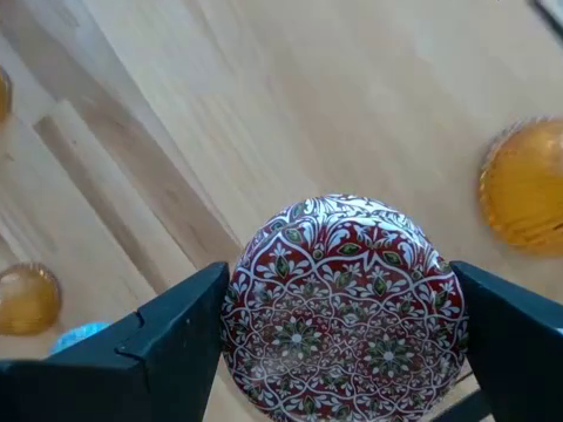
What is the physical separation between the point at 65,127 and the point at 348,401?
0.39 meters

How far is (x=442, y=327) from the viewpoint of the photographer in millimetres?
82

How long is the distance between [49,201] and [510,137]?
1.290 feet

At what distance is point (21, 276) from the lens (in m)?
0.37

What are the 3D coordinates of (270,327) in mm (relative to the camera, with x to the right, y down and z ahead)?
(-2, 26, 84)

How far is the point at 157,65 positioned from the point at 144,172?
17.3 centimetres

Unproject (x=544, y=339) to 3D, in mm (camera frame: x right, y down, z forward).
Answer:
(48, 23, 65)

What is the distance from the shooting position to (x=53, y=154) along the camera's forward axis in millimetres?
383

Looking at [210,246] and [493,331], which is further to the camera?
[210,246]

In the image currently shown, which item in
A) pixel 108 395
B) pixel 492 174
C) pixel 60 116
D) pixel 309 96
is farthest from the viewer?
pixel 60 116

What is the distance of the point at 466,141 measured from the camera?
7.19 inches

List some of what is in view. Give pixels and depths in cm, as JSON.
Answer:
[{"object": "amber flask-shaped holder", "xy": [545, 186], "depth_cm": 15.1}]

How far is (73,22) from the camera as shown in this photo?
0.39 meters

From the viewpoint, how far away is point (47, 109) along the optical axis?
386mm

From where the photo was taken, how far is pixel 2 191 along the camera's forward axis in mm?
389

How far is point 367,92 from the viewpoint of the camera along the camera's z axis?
0.19 m

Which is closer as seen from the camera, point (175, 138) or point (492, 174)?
point (492, 174)

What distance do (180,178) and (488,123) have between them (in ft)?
0.88
